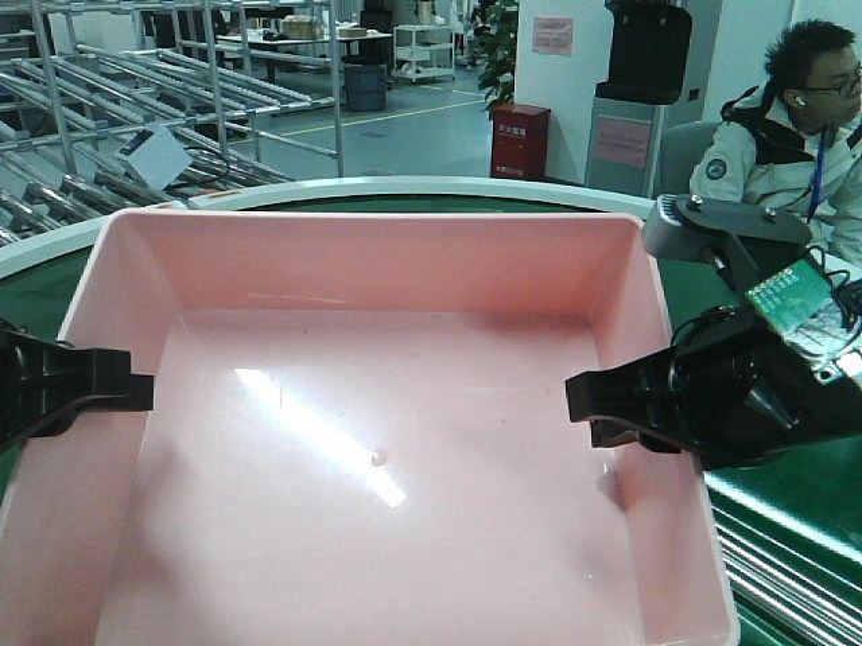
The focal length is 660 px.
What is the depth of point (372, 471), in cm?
41.1
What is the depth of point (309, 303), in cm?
46.7
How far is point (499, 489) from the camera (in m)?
0.407
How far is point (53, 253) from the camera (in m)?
1.339
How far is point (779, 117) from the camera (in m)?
1.839
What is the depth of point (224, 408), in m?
0.432
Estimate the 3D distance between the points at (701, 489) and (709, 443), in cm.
2.3
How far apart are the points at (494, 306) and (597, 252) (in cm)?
8.4
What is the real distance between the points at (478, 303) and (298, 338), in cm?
12.9
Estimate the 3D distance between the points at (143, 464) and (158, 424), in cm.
2.8
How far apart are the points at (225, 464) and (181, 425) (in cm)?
4.3
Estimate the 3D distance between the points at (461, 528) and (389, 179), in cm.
144.6
